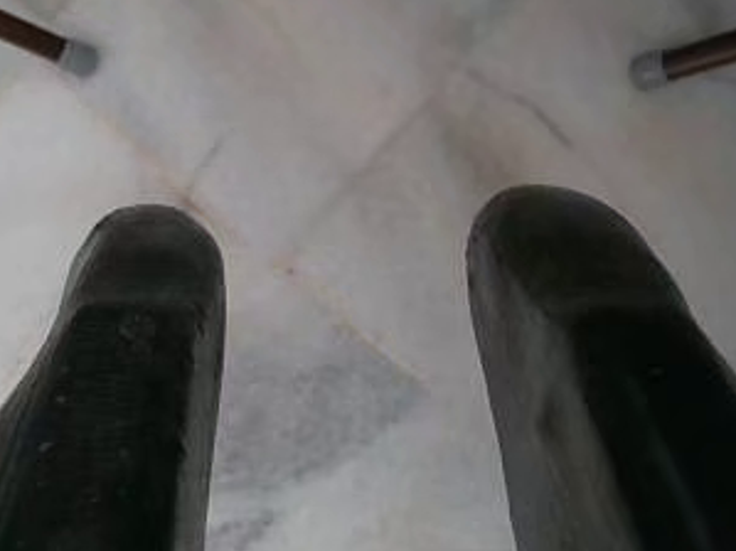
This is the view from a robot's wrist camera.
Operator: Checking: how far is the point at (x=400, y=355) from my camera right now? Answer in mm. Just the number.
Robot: 714
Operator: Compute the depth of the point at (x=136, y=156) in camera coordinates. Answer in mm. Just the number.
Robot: 753
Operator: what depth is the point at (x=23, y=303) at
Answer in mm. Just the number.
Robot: 738
